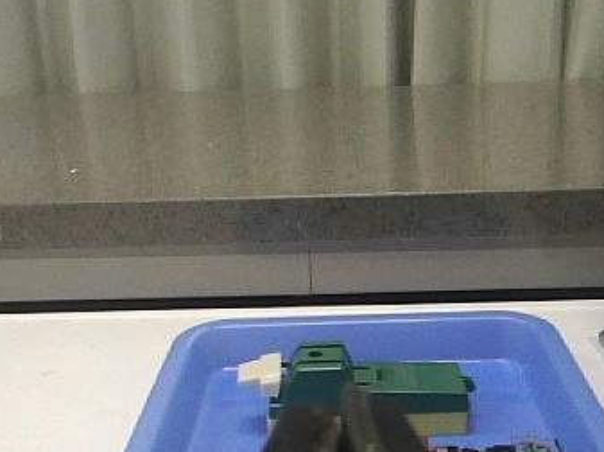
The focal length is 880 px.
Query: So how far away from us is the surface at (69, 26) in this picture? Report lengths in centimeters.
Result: I'd estimate 127 centimeters.
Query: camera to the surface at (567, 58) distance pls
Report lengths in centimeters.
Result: I'd estimate 123 centimeters.
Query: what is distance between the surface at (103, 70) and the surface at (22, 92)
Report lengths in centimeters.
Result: They're about 13 centimeters apart.
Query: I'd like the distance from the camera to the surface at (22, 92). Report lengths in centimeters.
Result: About 132 centimeters from the camera.
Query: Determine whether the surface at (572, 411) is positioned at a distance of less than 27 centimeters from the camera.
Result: no
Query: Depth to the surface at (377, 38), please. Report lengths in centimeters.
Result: It's 121 centimeters away.
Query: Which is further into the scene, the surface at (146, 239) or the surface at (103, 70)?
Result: I think the surface at (103, 70).
